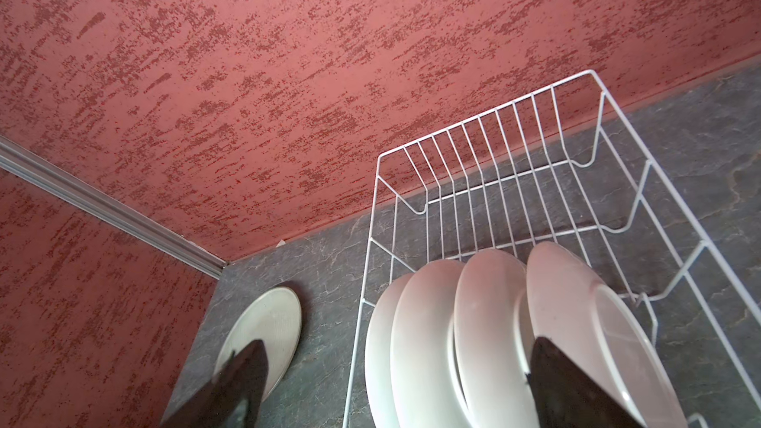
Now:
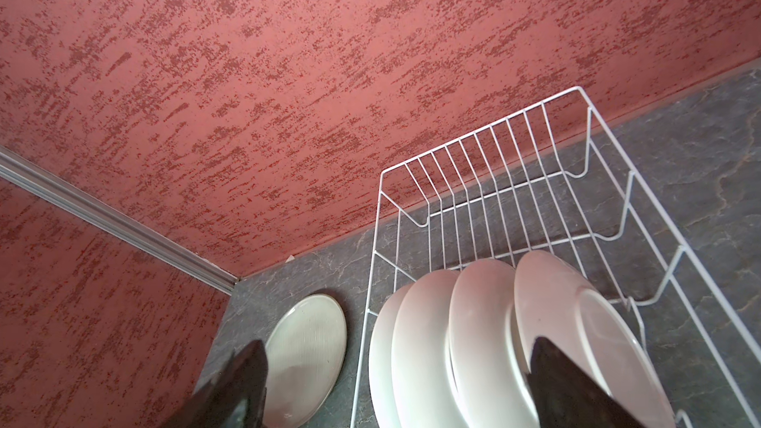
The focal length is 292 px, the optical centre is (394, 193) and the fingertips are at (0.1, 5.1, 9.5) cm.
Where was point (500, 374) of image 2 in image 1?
[507, 372]
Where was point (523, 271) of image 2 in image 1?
[534, 263]
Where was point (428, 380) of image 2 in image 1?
[428, 374]
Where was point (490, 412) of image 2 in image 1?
[496, 410]
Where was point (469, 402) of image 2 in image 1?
[474, 399]
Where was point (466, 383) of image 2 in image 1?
[471, 379]
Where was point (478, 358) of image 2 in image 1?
[484, 354]
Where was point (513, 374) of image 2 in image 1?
[521, 371]
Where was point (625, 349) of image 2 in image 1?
[637, 347]
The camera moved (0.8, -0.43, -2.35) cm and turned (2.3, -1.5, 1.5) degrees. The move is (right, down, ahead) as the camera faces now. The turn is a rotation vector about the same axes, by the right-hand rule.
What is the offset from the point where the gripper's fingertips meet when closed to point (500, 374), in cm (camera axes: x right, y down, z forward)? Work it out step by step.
Match in image 1: (507, 372)
Lens distortion: small
Without the rotation = (507, 372) rotated by (-2.3, 1.5, -1.5) degrees = (524, 387)
Shift in x = 524 - 500 = 24 px
Pixels from centre = 524 - 394 = 130 px
Depth = (focal length * move right - pixels from centre * move ahead) / shift = (292 * 0.8 - 130 * (-2.35)) / 24 = (233.6 - (-305.5)) / 24 = 539.1 / 24 = 22.5 cm
Right of the camera: about 8.2 cm
Down from the camera: about 13.1 cm
From the fingertips = (right, down, depth) - fingertips = (8.2, 13.1, 22.5) - (0.1, 5.1, 9.5) = (8.1, 8.0, 13.0) cm
Between the fingers? no
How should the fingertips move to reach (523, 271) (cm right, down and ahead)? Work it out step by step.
Match in image 1: (534, 263)
Lens distortion: small
Without the rotation = (534, 263) rotated by (-2.3, 1.5, -1.5) degrees = (547, 273)
Shift in x = 547 - 523 = 24 px
Pixels from centre = 547 - 394 = 153 px
Depth = (focal length * move right - pixels from centre * move ahead) / shift = (292 * 0.8 - 153 * (-2.35)) / 24 = (233.6 - (-359.55)) / 24 = 593.15 / 24 = 24.7 cm
Right of the camera: about 11.0 cm
Down from the camera: about 6.2 cm
From the fingertips = (right, down, depth) - fingertips = (11.0, 6.2, 24.7) - (0.1, 5.1, 9.5) = (10.9, 1.1, 15.2) cm
Between the fingers? no
